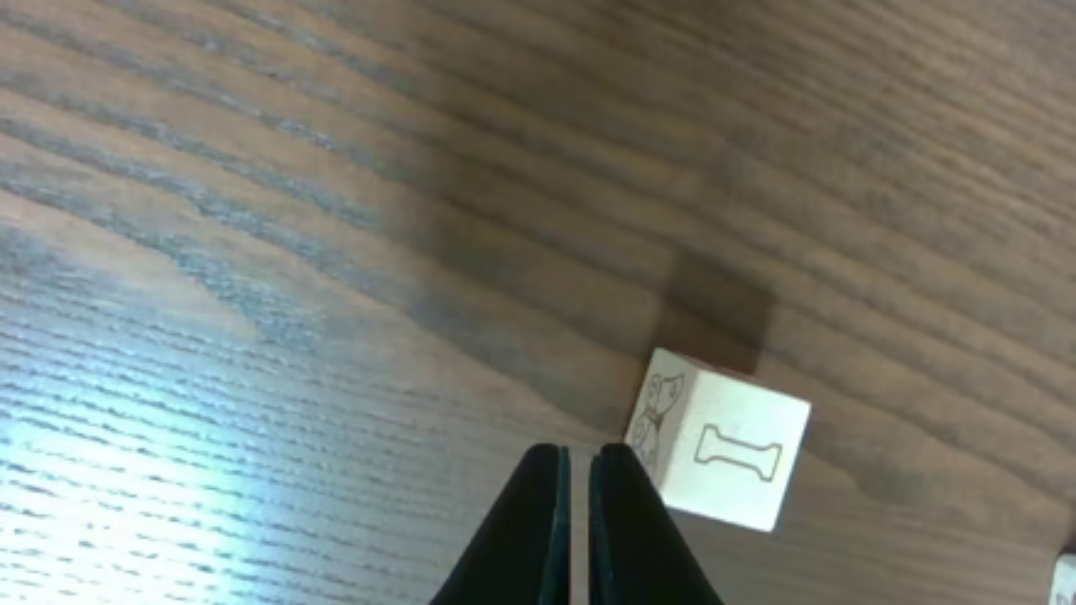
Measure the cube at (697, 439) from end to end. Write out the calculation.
True size: about 3.7 cm
Opposite edges: (634, 417), (789, 471)
Size in the image = sqrt((789 - 634)^2 + (471 - 417)^2) = 164 px
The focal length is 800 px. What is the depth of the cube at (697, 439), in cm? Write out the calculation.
Distance = focal length * true size / size in the image = 800 * 3.7 / 164 = 18.0 cm
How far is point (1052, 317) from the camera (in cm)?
23.4
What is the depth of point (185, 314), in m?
0.17
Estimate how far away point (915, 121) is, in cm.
22.2
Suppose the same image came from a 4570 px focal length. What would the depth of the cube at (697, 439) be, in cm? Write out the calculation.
Distance = focal length * true size / size in the image = 4570 * 3.7 / 164 = 103.1 cm
